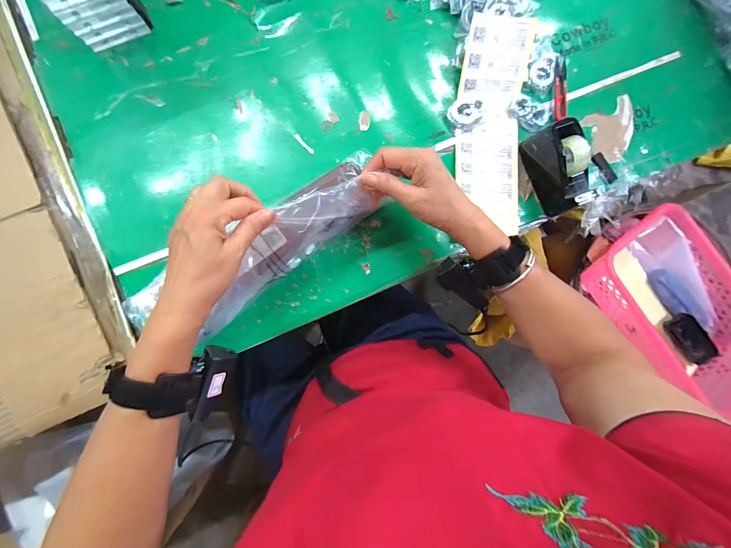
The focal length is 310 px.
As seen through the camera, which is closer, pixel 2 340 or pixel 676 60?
pixel 2 340

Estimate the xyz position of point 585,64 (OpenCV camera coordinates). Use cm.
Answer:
(32.0, -30.5, 44.7)

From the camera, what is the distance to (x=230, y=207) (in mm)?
295

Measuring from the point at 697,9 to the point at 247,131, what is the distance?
0.688 m

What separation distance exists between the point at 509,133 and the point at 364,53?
9.33 inches

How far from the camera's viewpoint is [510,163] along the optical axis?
0.437 m

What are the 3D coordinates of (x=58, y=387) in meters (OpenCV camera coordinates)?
(-0.376, 0.139, 0.376)

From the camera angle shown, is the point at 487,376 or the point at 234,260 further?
the point at 487,376

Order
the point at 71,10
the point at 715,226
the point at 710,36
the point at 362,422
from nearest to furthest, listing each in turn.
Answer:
1. the point at 362,422
2. the point at 71,10
3. the point at 710,36
4. the point at 715,226

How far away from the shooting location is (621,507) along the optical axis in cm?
15.0

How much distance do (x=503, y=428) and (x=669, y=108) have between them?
57.3cm

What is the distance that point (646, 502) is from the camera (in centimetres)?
14.8

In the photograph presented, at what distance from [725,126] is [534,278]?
0.444 m

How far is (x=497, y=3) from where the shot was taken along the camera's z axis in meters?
0.424

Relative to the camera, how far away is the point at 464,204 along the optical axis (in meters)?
0.329

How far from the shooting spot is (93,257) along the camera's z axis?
1.298ft

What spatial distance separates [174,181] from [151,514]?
35.5 cm

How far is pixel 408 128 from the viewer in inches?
17.04

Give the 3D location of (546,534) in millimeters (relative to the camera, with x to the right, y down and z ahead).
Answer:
(88, 127, 150)

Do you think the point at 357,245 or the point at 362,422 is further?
the point at 357,245

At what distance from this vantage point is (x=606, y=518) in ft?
0.488

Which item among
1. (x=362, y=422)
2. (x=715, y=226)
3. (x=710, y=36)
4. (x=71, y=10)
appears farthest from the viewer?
(x=715, y=226)

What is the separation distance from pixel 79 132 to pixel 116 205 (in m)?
0.112
